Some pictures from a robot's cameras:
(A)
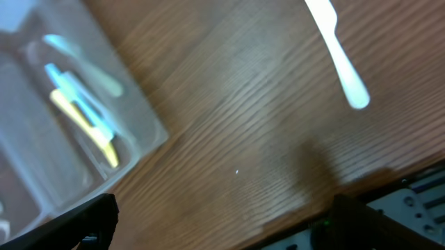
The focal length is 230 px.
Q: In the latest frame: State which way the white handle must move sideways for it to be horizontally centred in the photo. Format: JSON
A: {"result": "left"}
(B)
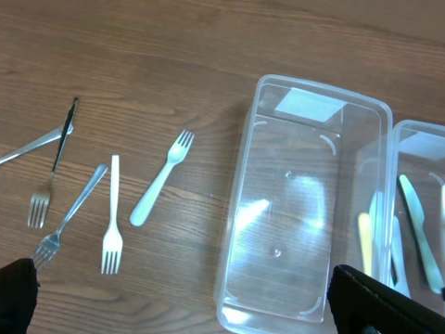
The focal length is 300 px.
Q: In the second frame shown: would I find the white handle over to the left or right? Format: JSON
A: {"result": "left"}
